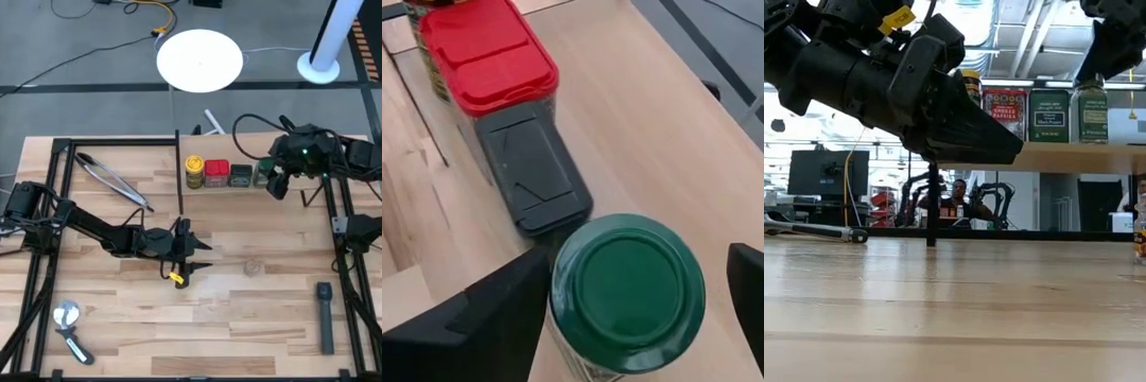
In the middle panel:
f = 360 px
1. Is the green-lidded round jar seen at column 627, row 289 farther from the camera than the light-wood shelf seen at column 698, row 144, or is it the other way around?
The light-wood shelf.
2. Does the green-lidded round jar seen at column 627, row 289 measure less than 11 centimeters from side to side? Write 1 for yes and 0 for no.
1
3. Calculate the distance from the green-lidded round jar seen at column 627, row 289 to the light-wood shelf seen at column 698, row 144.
About 18.5 centimeters.
